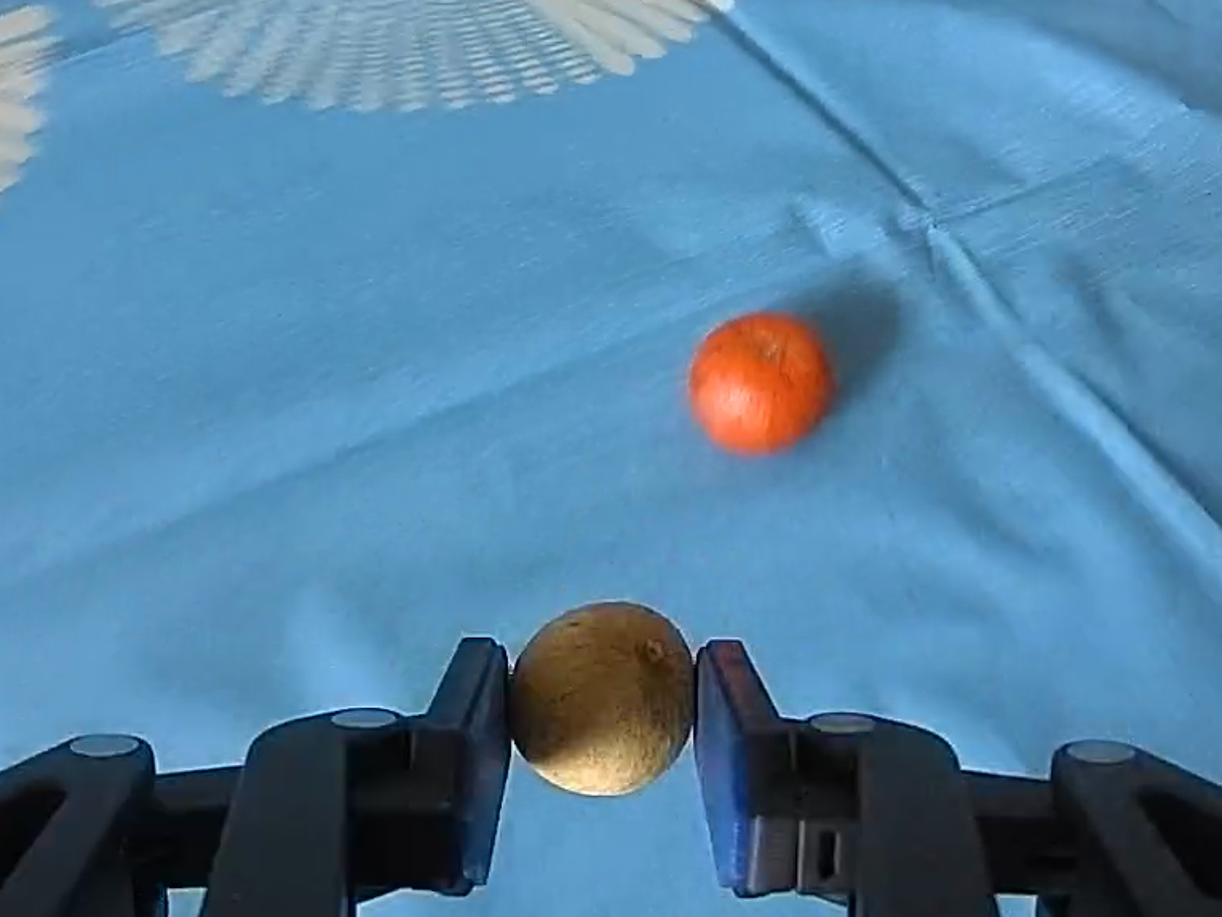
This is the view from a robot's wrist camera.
Which direction on screen, down or up, brings the small tan round fruit located at <603, 697> to the mandarin?
[A] down [B] up
B
Is the mandarin narrower than 2 inches or not?
[A] No [B] Yes
B
To be at the mandarin, must the small tan round fruit located at <603, 697> go farther from the camera or closer to it?
[A] closer [B] farther
B
